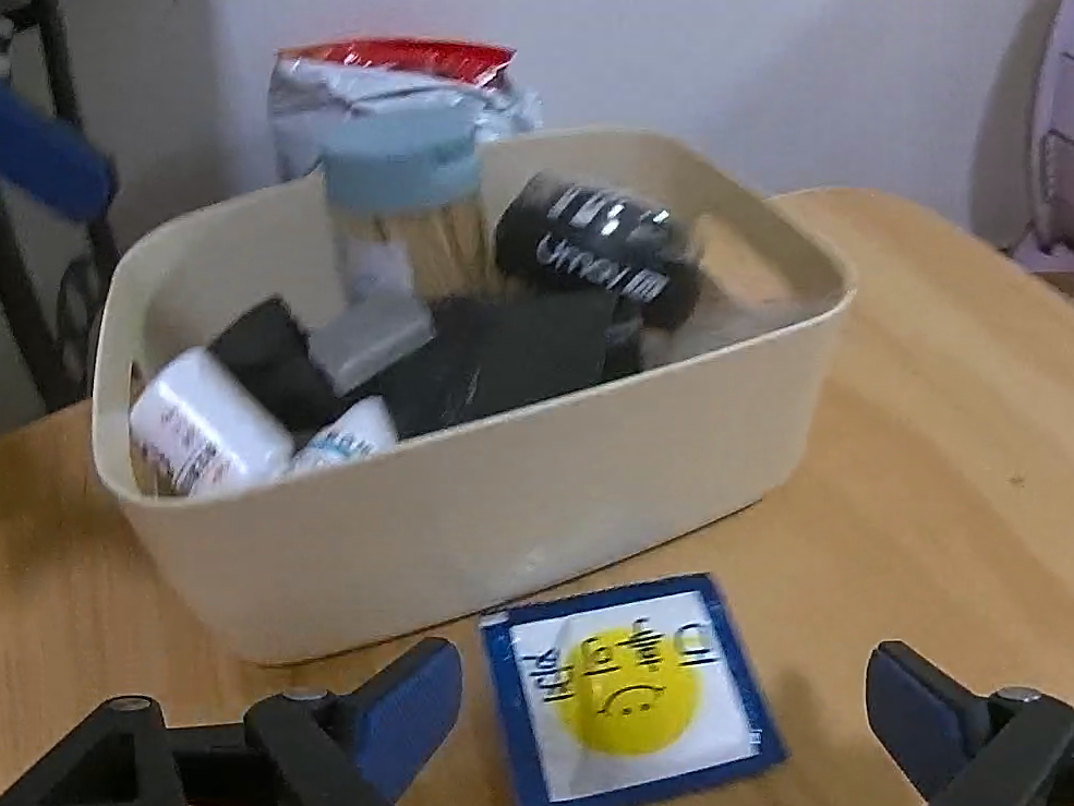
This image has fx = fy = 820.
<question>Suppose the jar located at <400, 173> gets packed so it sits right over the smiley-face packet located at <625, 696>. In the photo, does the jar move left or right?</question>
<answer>Right.</answer>
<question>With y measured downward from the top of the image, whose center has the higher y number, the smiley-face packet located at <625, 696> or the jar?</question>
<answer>The smiley-face packet.</answer>
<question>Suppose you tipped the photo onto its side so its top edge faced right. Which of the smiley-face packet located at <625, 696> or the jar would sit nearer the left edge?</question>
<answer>The smiley-face packet.</answer>
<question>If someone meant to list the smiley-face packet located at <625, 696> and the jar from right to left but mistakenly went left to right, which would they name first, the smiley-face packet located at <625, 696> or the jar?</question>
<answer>The jar.</answer>
